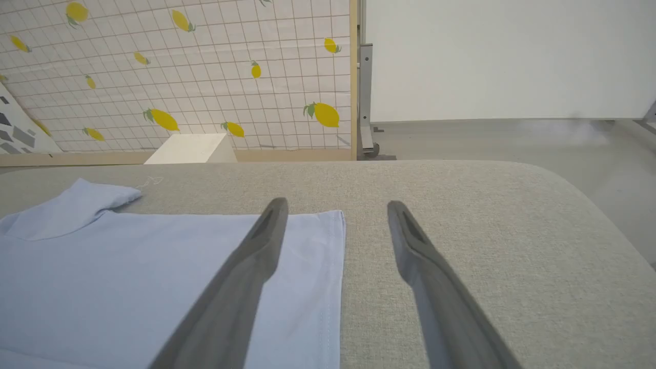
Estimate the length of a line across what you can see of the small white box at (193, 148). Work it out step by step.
Real size ≈ 25.2 cm
Endpoints: (158, 149), (232, 147)
Size in pixels = √((232 − 158)² + (149 − 147)²) = 74 px
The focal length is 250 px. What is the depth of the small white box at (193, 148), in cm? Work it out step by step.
Distance from the camera = focal length × real size ÷ size in pixels = 250 × 25.2 ÷ 74 = 85.1 cm
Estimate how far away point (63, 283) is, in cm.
25.2
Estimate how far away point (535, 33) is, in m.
0.79
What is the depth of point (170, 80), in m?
0.81
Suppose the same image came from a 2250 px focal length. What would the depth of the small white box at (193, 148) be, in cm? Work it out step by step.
Distance from the camera = focal length × real size ÷ size in pixels = 2250 × 25.2 ÷ 74 = 766.2 cm
